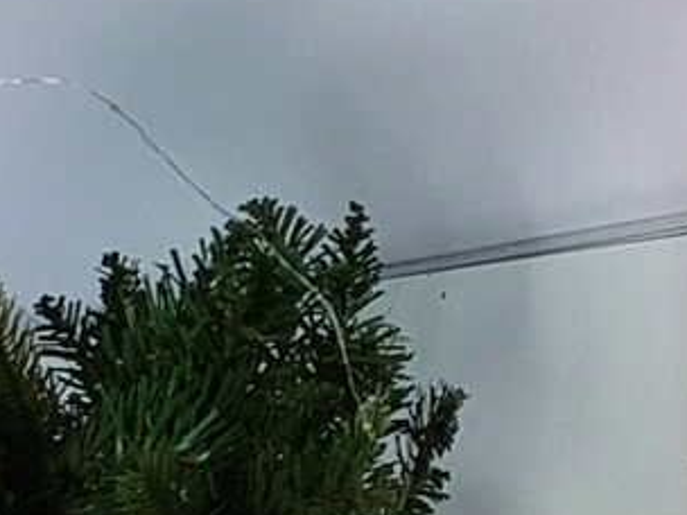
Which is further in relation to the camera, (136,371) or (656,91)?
(656,91)

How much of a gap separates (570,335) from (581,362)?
0.075ft

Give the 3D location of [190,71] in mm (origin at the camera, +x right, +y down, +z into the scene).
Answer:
(-99, -123, 494)

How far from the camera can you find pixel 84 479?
7.44 inches

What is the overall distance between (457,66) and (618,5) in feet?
0.34

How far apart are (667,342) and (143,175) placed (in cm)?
39.9

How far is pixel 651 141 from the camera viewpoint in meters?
0.47

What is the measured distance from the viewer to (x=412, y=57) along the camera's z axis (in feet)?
1.50

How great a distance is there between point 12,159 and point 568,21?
441 mm

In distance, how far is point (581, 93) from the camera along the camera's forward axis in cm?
45.4

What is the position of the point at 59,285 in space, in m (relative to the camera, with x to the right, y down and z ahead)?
(-0.288, 0.027, 0.754)

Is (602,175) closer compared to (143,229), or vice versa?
(602,175)

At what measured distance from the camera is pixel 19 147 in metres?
0.58

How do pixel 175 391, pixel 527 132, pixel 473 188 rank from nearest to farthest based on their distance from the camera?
pixel 175 391 → pixel 527 132 → pixel 473 188

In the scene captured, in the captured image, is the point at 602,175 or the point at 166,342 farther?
the point at 602,175

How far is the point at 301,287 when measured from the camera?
0.21 metres

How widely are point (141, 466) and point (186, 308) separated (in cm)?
4.7

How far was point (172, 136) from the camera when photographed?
0.55 metres

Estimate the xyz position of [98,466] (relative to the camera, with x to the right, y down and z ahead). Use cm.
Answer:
(-6.3, 5.4, 18.8)

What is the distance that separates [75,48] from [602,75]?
1.110 ft

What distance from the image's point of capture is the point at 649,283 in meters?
0.49

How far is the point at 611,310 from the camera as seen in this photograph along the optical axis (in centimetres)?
49.2

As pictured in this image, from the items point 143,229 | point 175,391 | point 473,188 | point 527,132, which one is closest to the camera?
point 175,391
